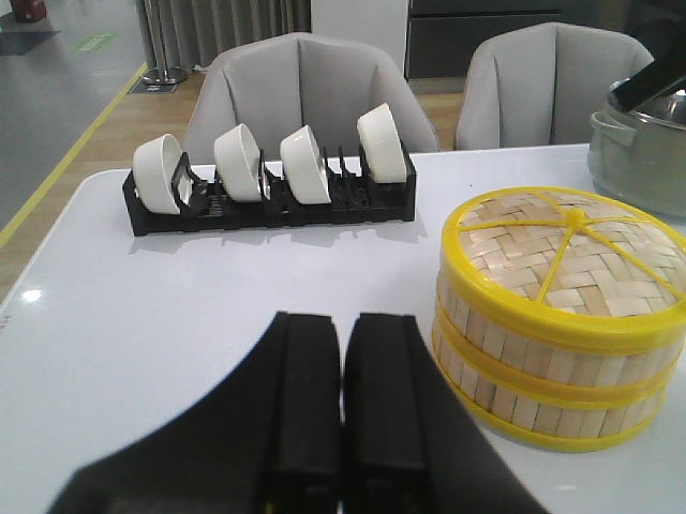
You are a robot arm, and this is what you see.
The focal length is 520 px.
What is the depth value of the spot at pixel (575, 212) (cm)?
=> Roughly 48.1 cm.
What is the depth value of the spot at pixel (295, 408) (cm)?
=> Roughly 8.2 cm.
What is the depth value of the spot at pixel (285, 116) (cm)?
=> Roughly 106.6 cm.
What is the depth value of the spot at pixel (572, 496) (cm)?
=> Roughly 42.3 cm.
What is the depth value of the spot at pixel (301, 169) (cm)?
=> Roughly 71.8 cm.
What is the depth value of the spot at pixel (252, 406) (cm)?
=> Roughly 7.9 cm.
